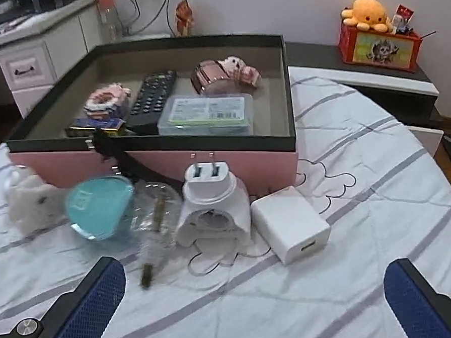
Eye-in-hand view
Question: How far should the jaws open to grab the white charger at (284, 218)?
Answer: 0.04 m

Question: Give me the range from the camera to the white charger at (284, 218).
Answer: 0.22 m

